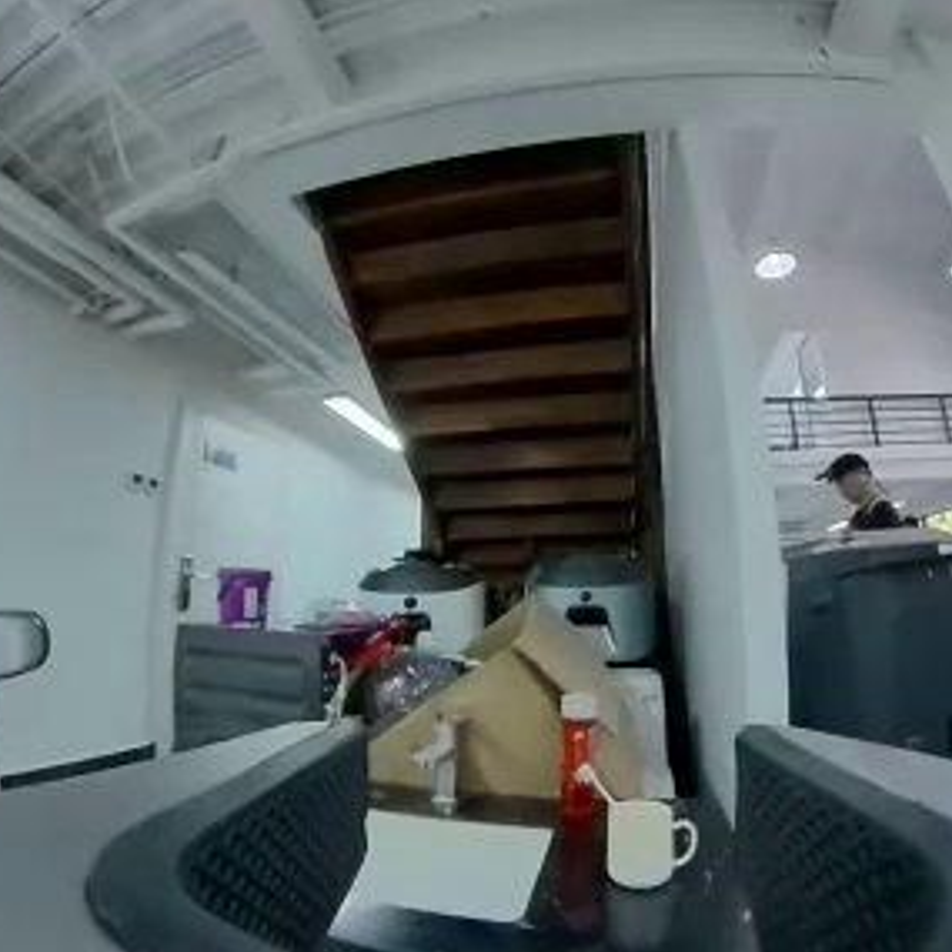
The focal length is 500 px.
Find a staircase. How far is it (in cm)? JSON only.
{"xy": [489, 275], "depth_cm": 199.5}
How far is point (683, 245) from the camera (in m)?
1.549
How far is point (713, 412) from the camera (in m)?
1.309
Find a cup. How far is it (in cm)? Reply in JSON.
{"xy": [646, 850], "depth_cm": 53.8}
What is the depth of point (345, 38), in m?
1.235
